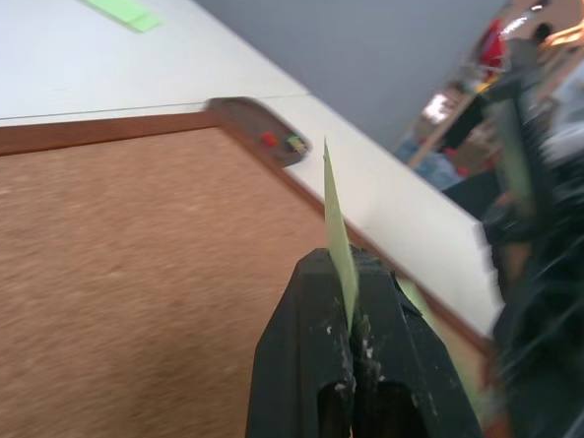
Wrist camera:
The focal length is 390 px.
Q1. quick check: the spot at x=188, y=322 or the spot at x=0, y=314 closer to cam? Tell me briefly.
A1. The spot at x=0, y=314 is closer to the camera.

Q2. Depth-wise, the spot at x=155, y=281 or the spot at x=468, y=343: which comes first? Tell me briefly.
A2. The spot at x=155, y=281 is closer to the camera.

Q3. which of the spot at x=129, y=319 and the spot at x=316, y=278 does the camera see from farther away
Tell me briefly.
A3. That's the spot at x=129, y=319.

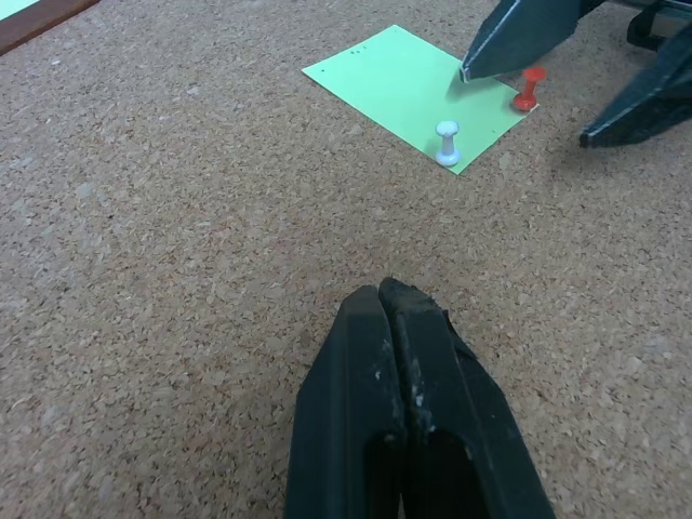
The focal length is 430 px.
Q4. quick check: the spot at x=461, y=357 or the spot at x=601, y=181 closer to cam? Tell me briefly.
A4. The spot at x=461, y=357 is closer to the camera.

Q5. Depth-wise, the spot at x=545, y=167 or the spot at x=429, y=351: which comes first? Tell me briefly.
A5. The spot at x=429, y=351 is closer to the camera.

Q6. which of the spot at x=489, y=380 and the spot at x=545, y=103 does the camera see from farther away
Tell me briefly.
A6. That's the spot at x=545, y=103.

